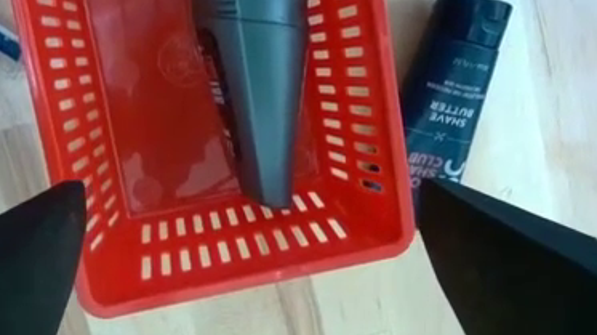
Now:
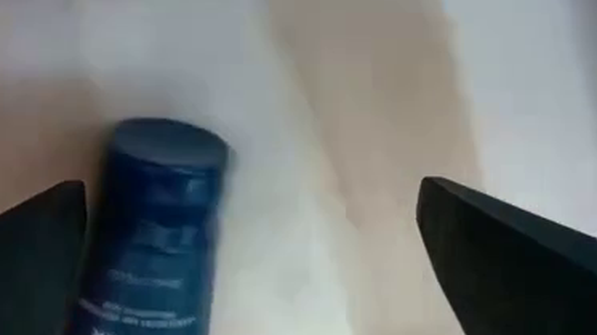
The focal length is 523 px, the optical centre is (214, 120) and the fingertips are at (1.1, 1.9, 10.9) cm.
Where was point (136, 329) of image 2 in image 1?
[458, 99]
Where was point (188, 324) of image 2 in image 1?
[481, 99]
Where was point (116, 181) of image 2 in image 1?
[457, 7]
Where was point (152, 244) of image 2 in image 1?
[477, 41]
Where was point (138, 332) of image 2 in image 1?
[458, 101]
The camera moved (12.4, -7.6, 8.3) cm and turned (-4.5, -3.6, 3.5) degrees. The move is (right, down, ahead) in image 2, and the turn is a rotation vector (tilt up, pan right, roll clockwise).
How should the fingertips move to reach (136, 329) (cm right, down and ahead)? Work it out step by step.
In image 1: (458, 99)
Lens distortion: small
With the camera's turn undone = (458, 99) rotated by (4.5, 3.6, -3.5) degrees = (498, 40)
Disparity in x = 498 − 136 = 362 px
Pixels from centre = 498 − 214 = 284 px
Depth = (focal length × move right − pixels from centre × move ahead) / disparity = (523 × 12.4 − 284 × 8.3) / 362 = (6485.2 − 2357.2) / 362 = 4128 / 362 = 11.4 cm
Right of the camera = (x − centre x) × depth / focal length = (136 − 214) × 11.4 / 523 = -1.7 cm
Down from the camera = (y − centre y) × depth / focal length = (329 − 120) × 11.4 / 523 = 4.6 cm
Offset = (right, down, depth) − fingertips = (-1.7, 4.6, 11.4) − (1.1, 1.9, 10.9) = (-2.8, 2.7, 0.5) cm
Between the fingers? no
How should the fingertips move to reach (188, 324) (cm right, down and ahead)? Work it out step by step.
In image 1: (481, 99)
Lens distortion: small
With the camera's turn undone = (481, 99) rotated by (4.5, 3.6, -3.5) degrees = (523, 38)
Disparity in x = 523 − 188 = 335 px
Pixels from centre = 523 − 214 = 309 px
Depth = (focal length × move right − pixels from centre × move ahead) / disparity = (523 × 12.4 − 309 × 8.3) / 335 = (6485.2 − 2564.7) / 335 = 3920.5 / 335 = 11.7 cm
Right of the camera = (x − centre x) × depth / focal length = (188 − 214) × 11.7 / 523 = -0.6 cm
Down from the camera = (y − centre y) × depth / focal length = (324 − 120) × 11.7 / 523 = 4.6 cm
Offset = (right, down, depth) − fingertips = (-0.6, 4.6, 11.7) − (1.1, 1.9, 10.9) = (-1.7, 2.7, 0.8) cm
Between the fingers? no
